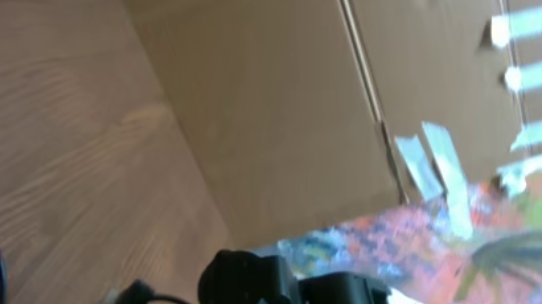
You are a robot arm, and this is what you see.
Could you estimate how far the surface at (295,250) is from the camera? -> approx. 111.9 centimetres
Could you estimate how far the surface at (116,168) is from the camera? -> approx. 68.2 centimetres
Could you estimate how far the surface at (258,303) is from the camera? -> approx. 30.7 centimetres
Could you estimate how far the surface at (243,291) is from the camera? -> approx. 31.4 centimetres
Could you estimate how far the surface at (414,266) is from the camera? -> approx. 110.8 centimetres
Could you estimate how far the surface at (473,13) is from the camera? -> approx. 90.5 centimetres
